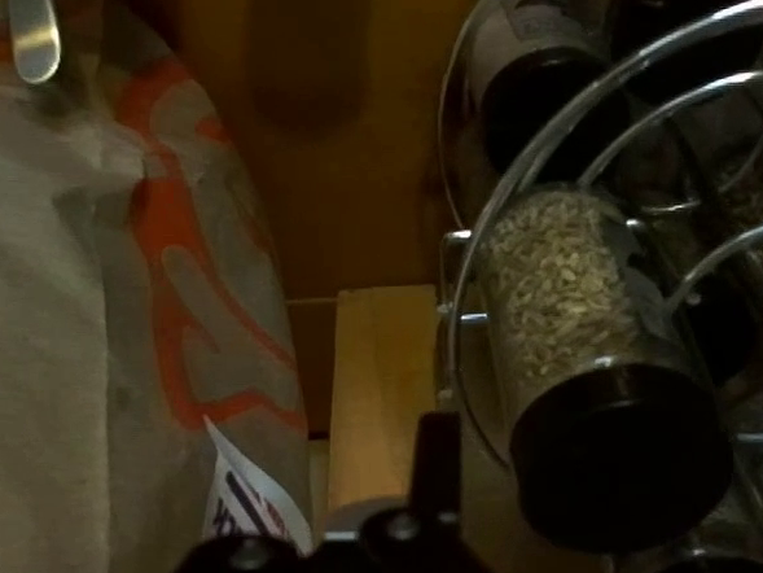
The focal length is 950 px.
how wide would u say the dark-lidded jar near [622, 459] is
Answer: I'd estimate 0.039 m.
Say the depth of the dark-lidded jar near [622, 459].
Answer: Looks like 0.184 m.
